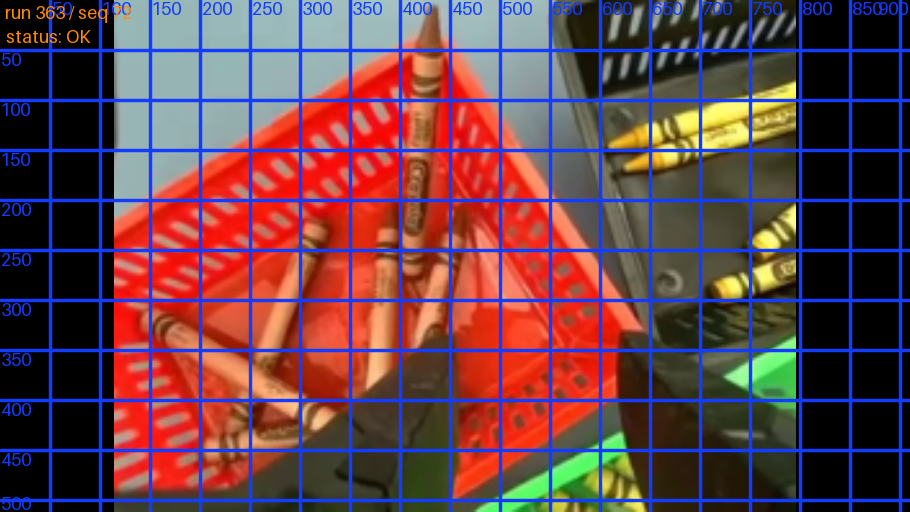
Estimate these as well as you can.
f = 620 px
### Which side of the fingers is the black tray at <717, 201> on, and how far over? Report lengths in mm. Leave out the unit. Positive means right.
75

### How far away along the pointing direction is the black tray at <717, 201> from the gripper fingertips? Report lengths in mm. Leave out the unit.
116

